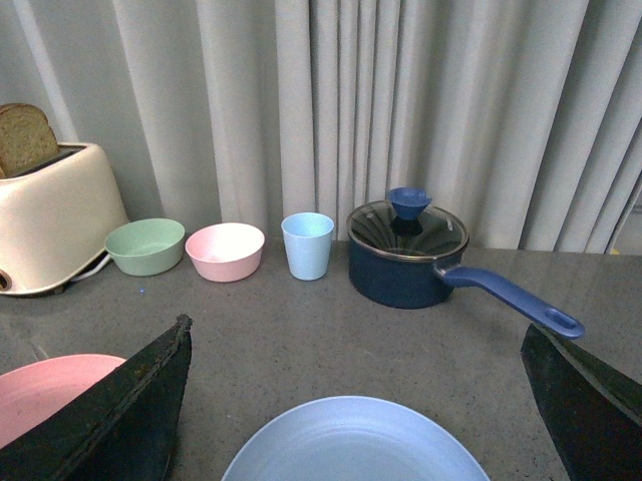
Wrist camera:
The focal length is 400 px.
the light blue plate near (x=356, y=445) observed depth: 36.0 cm
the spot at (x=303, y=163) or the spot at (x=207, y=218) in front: the spot at (x=303, y=163)
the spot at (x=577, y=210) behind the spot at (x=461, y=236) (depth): 10.7 cm
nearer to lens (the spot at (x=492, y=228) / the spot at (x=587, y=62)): the spot at (x=587, y=62)
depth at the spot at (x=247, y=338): 49.2 cm
